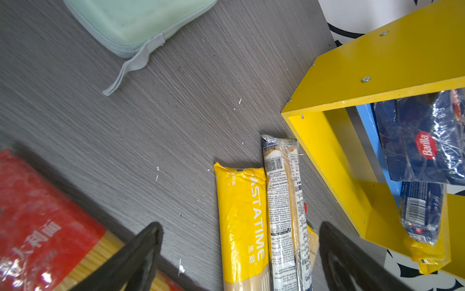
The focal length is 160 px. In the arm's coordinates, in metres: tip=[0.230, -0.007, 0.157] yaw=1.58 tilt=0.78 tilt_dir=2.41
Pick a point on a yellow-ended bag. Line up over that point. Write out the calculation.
Yellow-ended bag: pixel (241, 185)
Where the gripper would land: (174, 187)
Gap right in the picture ~ 0.091 m
Gap up in the picture ~ -0.003 m
Picture right, in the arm's axes = (cos(yaw), sin(yaw)) = (cos(1.58), sin(1.58)) = (-0.009, 1.000)
Picture up, in the arm's axes = (-sin(yaw), cos(yaw)) = (-1.000, -0.009)
Move = gap right * picture right + gap up * picture up = 0.091 * (-0.009, 1.000) + (-0.003) * (-1.000, -0.009) = (0.002, 0.091) m
New position = tip + move = (0.230, -0.007) + (0.002, 0.091) = (0.232, 0.084) m
Length of the move = sqrt(0.002**2 + 0.091**2) = 0.091 m
Lined up before the move (within 0.02 m)? 0.091 >= 0.02, so no
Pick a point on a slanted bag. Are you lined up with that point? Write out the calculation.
Slanted bag: pixel (133, 26)
Where the gripper would land: (174, 187)
Gap right in the picture ~ -0.056 m
Gap up in the picture ~ 0.160 m
Picture right, in the arm's axes = (cos(yaw), sin(yaw)) = (cos(1.58), sin(1.58)) = (-0.009, 1.000)
Picture up, in the arm's axes = (-sin(yaw), cos(yaw)) = (-1.000, -0.009)
Move = gap right * picture right + gap up * picture up = -0.056 * (-0.009, 1.000) + 0.160 * (-1.000, -0.009) = (-0.159, -0.057) m
New position = tip + move = (0.230, -0.007) + (-0.159, -0.057) = (0.071, -0.064) m
Length of the move = sqrt((-0.159)**2 + (-0.057)**2) = 0.169 m
Lined up (within 0.02 m)? 0.169 >= 0.02, so no
